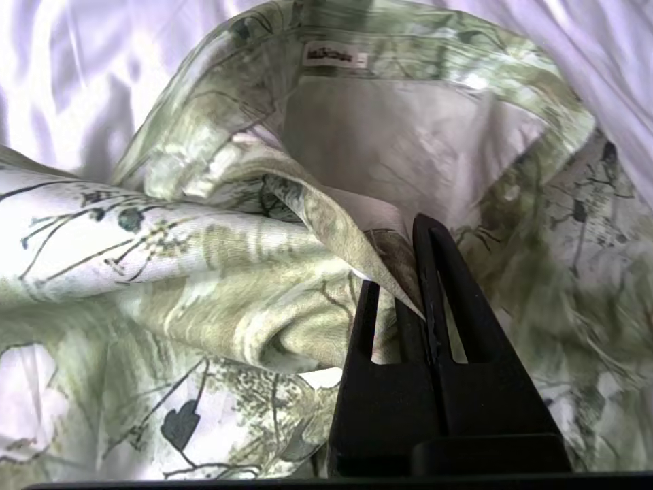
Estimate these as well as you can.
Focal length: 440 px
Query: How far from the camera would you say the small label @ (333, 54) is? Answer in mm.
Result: 285 mm
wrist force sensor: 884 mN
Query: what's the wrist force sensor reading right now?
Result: The wrist force sensor reads 884 mN.
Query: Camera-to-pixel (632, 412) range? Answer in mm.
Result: 290 mm
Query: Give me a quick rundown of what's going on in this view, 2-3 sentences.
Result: A rumpled garment with a green and white leaf-and-branch print is lying on a shiny pale lavender cloth. The black gripper reaches in from the bottom, with a folded edge of the garment at its fingers. The neck area is open at the top, showing the plain inside of the fabric.
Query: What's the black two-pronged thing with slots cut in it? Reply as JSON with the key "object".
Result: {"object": "gripper"}
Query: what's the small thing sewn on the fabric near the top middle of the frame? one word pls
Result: Label
